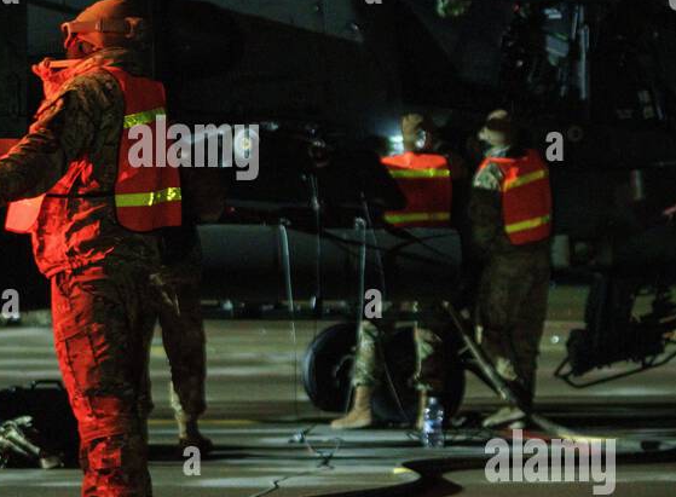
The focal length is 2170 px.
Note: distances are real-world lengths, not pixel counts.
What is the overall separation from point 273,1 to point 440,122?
1332 millimetres

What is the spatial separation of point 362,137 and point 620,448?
2859 millimetres

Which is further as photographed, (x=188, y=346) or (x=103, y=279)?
(x=188, y=346)

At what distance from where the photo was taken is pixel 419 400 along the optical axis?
13.5m

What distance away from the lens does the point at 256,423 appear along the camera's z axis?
1367 cm

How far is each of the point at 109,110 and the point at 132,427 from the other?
42.8 inches

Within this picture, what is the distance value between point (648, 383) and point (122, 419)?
10381 millimetres

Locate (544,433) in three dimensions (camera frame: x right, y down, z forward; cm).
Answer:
(116, 104, 1233)

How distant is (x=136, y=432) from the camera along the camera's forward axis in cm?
745

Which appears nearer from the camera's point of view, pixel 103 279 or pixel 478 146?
pixel 103 279

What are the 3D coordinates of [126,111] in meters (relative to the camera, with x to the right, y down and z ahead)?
(-0.73, -0.47, 7.44)

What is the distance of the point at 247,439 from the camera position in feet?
40.9

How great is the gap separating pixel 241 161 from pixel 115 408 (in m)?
5.66

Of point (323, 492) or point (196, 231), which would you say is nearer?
point (323, 492)

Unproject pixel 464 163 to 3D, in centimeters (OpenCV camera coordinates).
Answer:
(78, -52, 1350)

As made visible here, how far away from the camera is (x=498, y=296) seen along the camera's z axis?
1274 cm

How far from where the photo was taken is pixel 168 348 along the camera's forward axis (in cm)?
1135

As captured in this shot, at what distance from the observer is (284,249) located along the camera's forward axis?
42.3 ft

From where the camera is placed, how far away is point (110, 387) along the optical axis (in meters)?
7.38

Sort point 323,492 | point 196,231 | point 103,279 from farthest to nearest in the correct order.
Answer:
point 196,231
point 323,492
point 103,279

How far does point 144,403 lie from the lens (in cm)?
766

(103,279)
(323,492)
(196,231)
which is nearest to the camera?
(103,279)

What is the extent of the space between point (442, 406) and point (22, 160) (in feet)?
19.3
